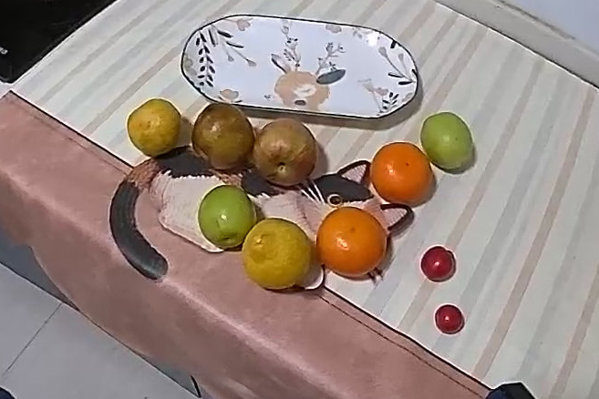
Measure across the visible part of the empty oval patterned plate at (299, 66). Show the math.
Physical size ≈ 28.7 cm
Opposite edges: (179, 59), (421, 81)
Size in pixels = √((421 - 179)² + (81 - 59)²) = 243 px
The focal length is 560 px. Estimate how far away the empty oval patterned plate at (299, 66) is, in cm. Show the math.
Distance = focal length × physical size / size in pixels = 560 × 28.7 / 243 = 66.1 cm
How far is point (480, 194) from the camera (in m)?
0.58
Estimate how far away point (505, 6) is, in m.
0.68
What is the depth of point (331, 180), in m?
0.58
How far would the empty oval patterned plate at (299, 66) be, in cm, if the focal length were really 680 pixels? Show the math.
Distance = focal length × physical size / size in pixels = 680 × 28.7 / 243 = 80.3 cm
